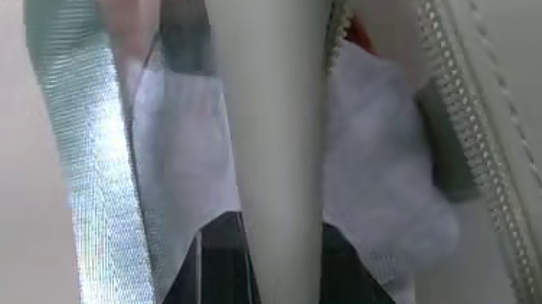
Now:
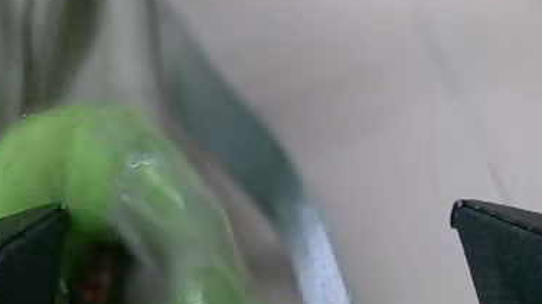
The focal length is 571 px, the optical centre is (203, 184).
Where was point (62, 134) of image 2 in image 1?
out of view
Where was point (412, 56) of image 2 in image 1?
out of view
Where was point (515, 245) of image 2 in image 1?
on the gripper
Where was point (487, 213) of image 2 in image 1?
on the gripper
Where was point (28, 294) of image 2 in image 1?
on the gripper
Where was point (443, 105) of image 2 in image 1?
out of view
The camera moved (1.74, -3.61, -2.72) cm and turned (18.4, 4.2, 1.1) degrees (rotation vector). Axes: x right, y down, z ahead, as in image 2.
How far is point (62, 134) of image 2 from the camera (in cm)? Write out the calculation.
Same point in image 1: out of view, so can't triangulate
Depth ~ 10.6 cm
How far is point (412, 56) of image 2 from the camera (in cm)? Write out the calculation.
Same point in image 1: out of view, so can't triangulate
Depth ~ 34.5 cm
